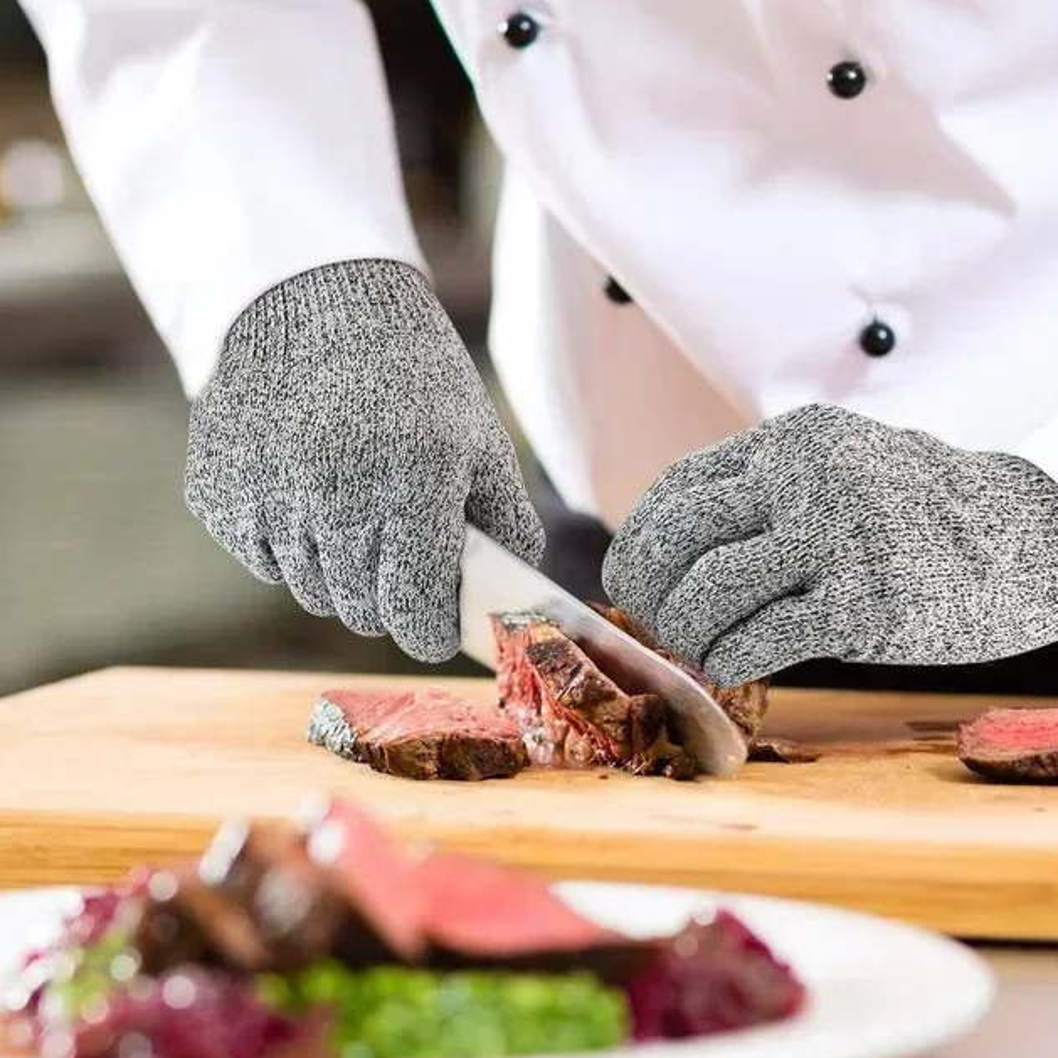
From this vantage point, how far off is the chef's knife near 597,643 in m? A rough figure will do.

Around 1.3 m.

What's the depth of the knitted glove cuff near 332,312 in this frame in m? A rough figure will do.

Around 1.4 m.

